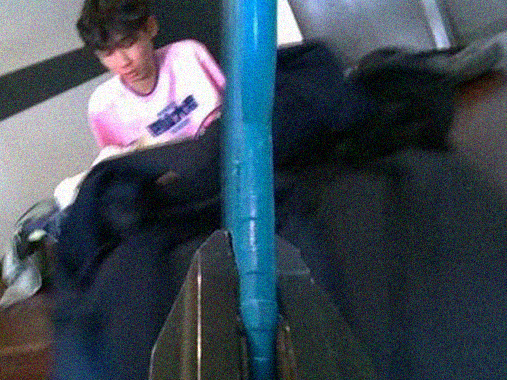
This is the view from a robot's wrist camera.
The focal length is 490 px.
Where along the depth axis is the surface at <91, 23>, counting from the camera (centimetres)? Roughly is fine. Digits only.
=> 108
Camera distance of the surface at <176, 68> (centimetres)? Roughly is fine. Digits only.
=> 128
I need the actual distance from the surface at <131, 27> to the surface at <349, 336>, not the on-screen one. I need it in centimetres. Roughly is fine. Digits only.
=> 114
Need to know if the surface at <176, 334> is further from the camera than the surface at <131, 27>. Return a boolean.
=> false
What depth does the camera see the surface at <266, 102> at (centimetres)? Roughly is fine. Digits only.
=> 9
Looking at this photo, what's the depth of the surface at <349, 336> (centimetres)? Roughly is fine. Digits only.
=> 8
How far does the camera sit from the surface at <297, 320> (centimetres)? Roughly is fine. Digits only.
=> 8
